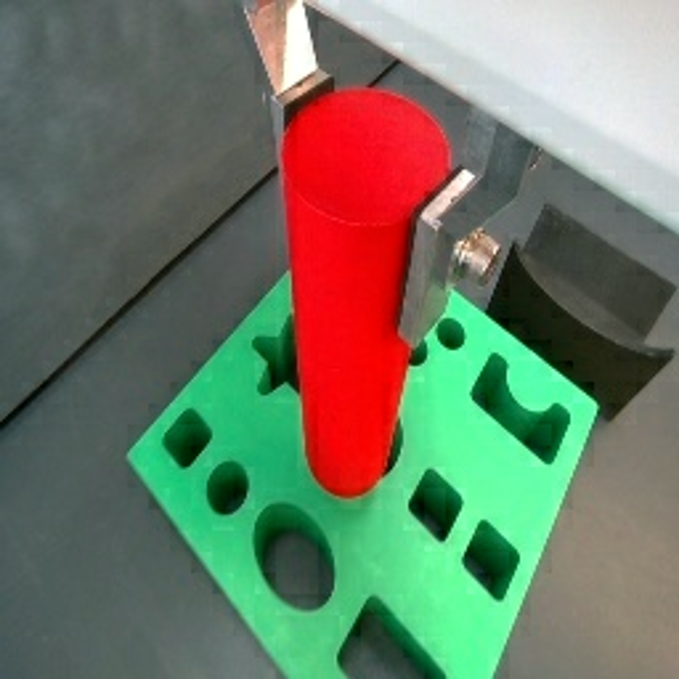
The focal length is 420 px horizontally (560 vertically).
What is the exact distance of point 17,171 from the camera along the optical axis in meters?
0.32

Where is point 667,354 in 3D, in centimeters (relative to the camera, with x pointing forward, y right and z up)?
(28.0, 22.9, -0.6)

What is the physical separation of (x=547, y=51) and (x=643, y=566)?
326 mm

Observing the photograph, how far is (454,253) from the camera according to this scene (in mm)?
115

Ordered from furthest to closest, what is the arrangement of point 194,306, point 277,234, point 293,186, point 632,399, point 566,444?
point 277,234
point 194,306
point 632,399
point 566,444
point 293,186

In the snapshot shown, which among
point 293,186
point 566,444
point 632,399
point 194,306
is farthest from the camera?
point 194,306

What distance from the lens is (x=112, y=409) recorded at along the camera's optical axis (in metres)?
0.34

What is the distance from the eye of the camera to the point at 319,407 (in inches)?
7.33

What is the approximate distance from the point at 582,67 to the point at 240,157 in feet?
1.34

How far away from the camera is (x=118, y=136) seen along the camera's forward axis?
0.36 metres

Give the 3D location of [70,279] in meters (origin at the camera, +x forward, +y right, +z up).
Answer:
(0.347, -0.220, 0.040)

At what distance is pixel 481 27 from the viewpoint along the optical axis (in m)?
0.07

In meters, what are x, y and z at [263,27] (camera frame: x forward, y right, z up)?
(0.127, -0.021, 0.073)

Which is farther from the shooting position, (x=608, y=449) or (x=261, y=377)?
(x=608, y=449)

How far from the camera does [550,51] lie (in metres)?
0.07

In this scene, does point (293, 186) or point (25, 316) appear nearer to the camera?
point (293, 186)

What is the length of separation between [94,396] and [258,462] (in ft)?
0.56

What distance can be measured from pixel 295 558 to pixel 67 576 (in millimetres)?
157

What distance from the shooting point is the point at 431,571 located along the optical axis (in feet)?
0.79

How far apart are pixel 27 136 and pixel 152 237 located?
0.349 ft

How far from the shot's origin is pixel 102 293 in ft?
1.19

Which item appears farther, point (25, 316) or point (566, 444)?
point (25, 316)

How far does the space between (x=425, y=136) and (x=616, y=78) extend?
0.238 ft
